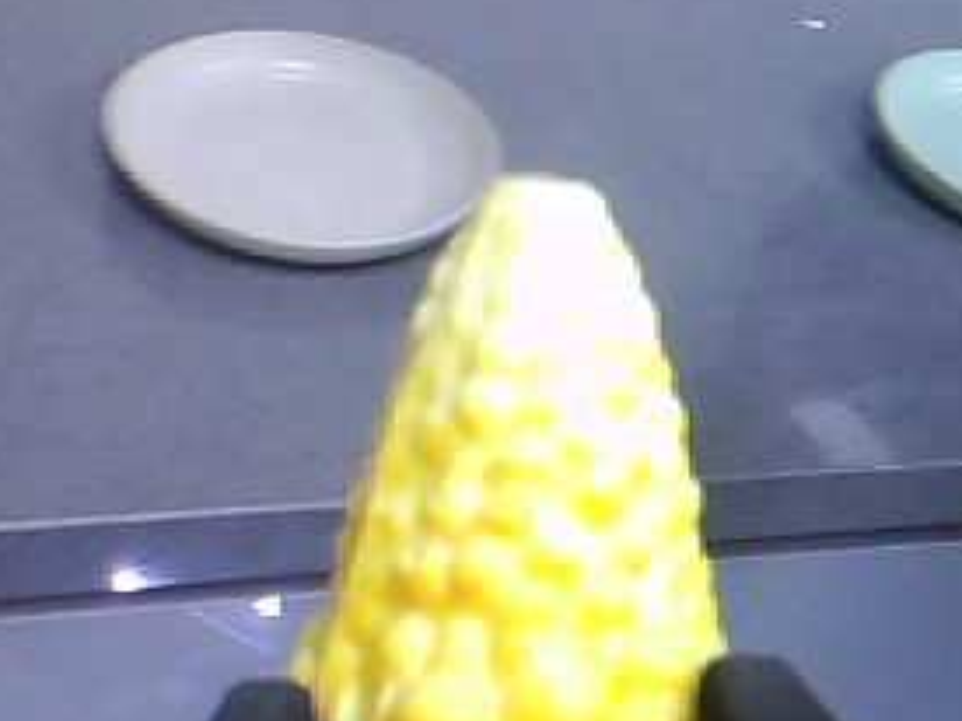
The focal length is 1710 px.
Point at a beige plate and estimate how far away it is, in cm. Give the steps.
Position in the image: (295, 141)
Edges: (103, 147), (498, 147)
Size in the image = 498 - 103 = 395 px
Real size ~ 19.8 cm
Depth = focal length * real size / size in the image = 1710 * 19.8 / 395 = 85.7 cm
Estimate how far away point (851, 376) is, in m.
0.855
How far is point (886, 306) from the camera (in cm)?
92.7
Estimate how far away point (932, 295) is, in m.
0.942
